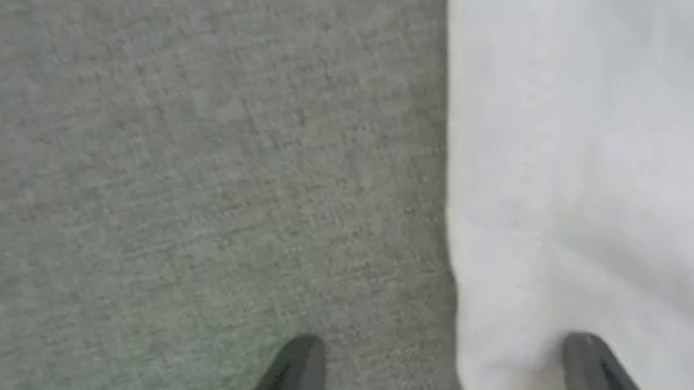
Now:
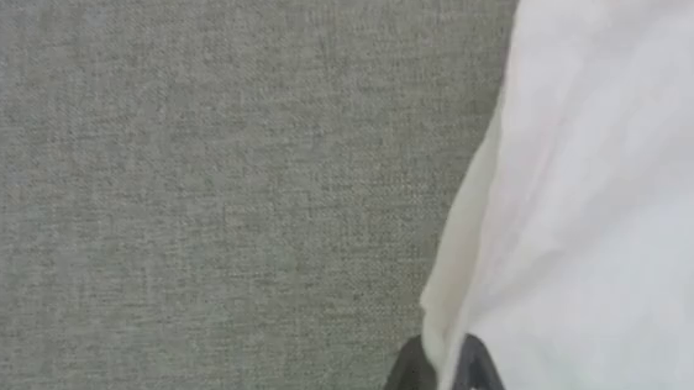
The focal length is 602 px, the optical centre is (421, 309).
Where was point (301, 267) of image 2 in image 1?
out of view
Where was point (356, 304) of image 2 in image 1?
out of view
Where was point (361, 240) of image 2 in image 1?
out of view
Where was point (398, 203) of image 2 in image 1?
out of view
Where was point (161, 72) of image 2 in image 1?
out of view
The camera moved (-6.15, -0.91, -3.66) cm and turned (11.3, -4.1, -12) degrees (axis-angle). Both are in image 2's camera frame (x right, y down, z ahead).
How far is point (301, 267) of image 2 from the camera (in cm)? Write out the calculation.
In image 1: out of view, so can't triangulate
Depth ≈ 14.2 cm
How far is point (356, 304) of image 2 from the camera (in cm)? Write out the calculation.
In image 1: out of view, so can't triangulate
Depth ≈ 14.1 cm
